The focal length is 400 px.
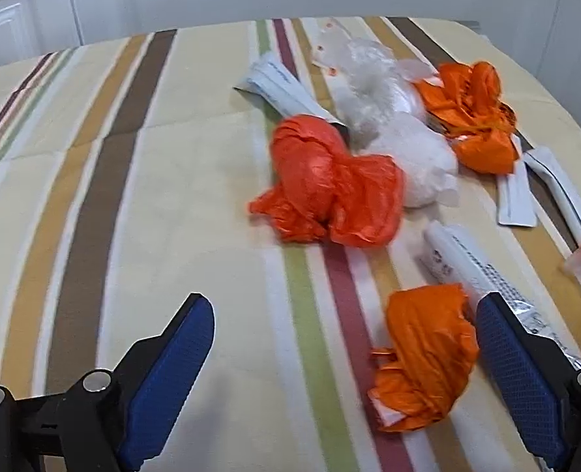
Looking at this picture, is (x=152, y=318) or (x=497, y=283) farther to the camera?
(x=152, y=318)

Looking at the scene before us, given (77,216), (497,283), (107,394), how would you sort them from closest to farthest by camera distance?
1. (107,394)
2. (497,283)
3. (77,216)

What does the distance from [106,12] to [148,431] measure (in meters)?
0.577

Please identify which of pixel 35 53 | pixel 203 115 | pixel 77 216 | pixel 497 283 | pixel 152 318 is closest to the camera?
pixel 497 283

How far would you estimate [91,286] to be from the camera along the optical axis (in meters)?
0.195

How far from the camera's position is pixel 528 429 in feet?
0.228

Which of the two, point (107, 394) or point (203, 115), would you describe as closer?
point (107, 394)

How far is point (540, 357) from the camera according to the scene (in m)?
0.074

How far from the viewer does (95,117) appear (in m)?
0.304

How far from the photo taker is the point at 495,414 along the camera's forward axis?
0.141 metres

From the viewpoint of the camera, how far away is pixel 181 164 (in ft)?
0.836

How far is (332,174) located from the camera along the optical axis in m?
0.187

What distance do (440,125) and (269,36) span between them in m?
0.243

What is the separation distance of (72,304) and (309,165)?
144 mm

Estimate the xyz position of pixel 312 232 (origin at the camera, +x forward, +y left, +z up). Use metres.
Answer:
(0.200, -0.011, 0.002)

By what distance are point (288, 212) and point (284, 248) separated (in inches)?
0.77

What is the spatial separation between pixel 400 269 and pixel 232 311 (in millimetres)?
84

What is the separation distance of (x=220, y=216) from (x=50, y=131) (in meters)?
0.200

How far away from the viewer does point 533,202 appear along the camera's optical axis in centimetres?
21.6

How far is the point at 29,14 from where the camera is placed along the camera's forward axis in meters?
0.417

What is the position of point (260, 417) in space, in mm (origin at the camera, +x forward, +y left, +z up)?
(151, 14, -73)

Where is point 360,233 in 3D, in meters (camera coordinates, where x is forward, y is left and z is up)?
(0.169, -0.029, 0.001)
